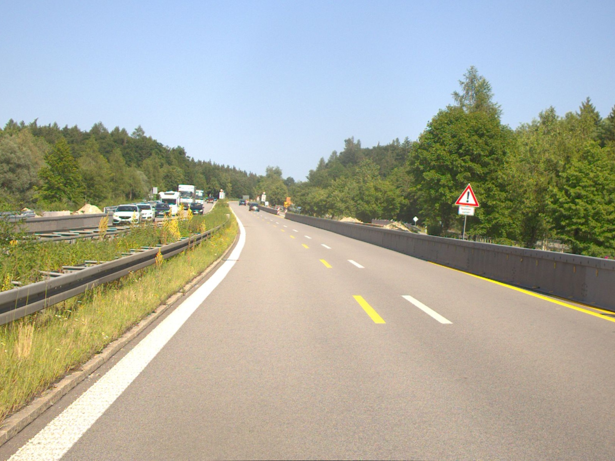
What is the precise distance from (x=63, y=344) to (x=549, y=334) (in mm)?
7108

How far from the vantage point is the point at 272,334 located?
53.7 feet

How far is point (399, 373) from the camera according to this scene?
1245 centimetres

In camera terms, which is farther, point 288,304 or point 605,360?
point 288,304

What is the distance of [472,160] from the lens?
253 feet

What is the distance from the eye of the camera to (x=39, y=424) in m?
9.29

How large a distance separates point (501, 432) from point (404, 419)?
847 mm

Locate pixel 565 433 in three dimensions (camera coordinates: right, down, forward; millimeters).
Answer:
(1786, 1403, 9131)

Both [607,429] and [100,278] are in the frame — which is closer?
[607,429]

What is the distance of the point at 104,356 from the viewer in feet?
42.9

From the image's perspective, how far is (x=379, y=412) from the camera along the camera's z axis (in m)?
10.0

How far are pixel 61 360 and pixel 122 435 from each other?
6.37 ft

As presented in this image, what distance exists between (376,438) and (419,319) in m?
9.76

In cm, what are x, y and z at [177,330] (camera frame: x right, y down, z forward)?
(-167, 126, 1682)

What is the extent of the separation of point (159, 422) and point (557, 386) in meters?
3.75

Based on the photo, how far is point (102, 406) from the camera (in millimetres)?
10281

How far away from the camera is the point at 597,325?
58.1 feet

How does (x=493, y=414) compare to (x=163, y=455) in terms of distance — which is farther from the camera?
(x=493, y=414)

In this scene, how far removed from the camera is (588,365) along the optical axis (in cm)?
1312

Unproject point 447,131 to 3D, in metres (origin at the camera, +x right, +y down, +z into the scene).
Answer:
(8.48, -5.94, 79.62)

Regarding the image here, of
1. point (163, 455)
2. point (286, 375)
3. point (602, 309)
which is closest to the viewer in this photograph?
point (163, 455)

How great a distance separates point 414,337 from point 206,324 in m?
3.05

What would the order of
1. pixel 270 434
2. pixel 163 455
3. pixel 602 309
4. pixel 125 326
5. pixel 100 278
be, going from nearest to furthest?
pixel 163 455, pixel 270 434, pixel 125 326, pixel 100 278, pixel 602 309
